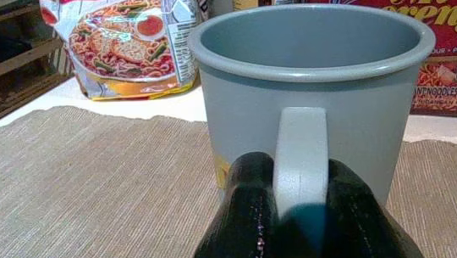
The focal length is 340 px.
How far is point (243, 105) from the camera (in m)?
0.103
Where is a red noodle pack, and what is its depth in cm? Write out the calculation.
Pixel: (123, 7)
Edges: (46, 22), (198, 22)
Size in pixels = 198 - 46 = 152 px
True size ≈ 10.3 cm
Distance from the camera = focal length × true size / size in pixels = 340 × 10.3 / 152 = 23.0 cm
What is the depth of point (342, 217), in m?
0.066
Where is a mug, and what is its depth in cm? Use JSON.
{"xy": [308, 84], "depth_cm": 9.1}
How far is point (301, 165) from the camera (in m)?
0.078
